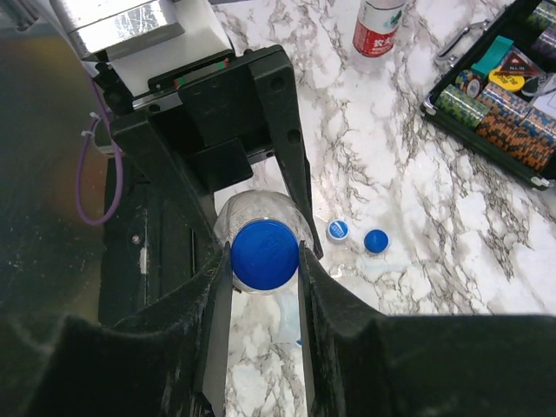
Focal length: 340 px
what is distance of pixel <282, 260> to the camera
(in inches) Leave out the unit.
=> 5.6
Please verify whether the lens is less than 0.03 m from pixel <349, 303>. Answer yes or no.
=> No
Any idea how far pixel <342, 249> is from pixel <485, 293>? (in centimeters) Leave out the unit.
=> 18.8
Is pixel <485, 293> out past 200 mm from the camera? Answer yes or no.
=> Yes
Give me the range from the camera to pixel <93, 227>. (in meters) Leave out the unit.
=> 0.484
